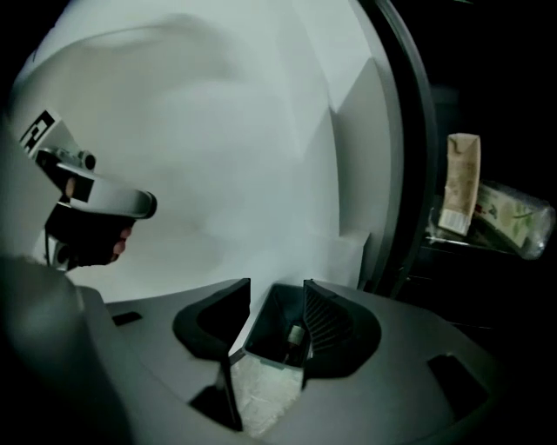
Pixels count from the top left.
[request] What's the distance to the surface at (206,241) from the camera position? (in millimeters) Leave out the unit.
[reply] 301
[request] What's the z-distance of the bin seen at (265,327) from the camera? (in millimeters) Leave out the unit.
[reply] 387
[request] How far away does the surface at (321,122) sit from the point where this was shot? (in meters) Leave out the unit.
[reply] 0.373
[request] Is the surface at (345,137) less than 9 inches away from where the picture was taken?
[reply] No
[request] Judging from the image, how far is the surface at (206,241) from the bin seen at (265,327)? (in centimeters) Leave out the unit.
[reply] 36.7
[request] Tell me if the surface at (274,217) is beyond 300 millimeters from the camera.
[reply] Yes
